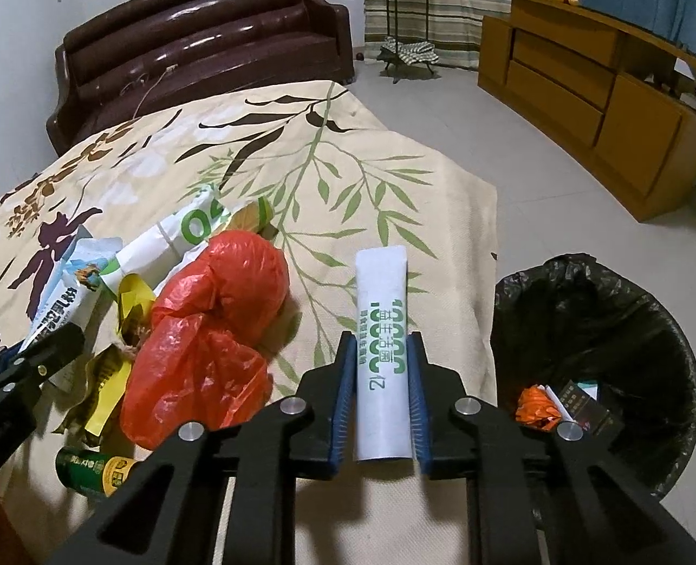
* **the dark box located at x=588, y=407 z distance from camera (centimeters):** 25.9
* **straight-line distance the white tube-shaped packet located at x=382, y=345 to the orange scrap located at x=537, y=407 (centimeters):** 25.1
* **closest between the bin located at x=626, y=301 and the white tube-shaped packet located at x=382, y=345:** white tube-shaped packet
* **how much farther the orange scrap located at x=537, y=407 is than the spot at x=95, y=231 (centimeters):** 5.7
